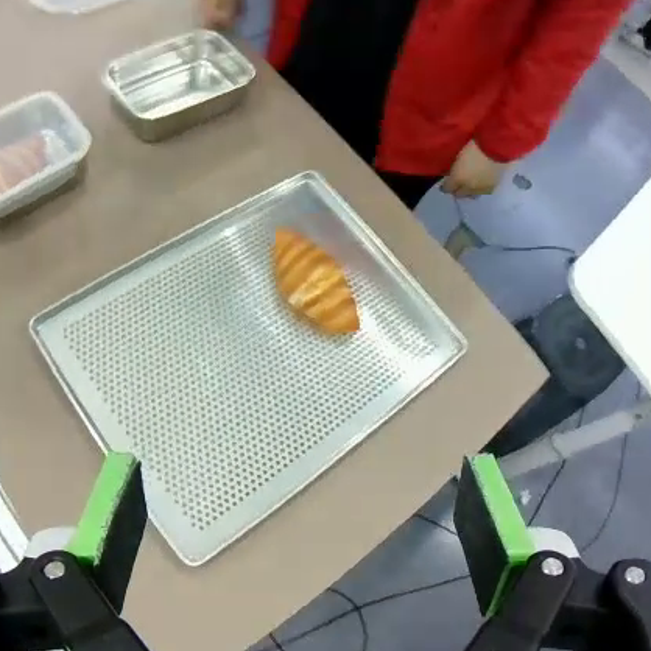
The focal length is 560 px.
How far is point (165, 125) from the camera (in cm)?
67.6
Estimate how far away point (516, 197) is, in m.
2.072
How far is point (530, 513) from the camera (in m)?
1.528
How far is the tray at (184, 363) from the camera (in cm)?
62.7
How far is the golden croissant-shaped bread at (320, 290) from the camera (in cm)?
64.1
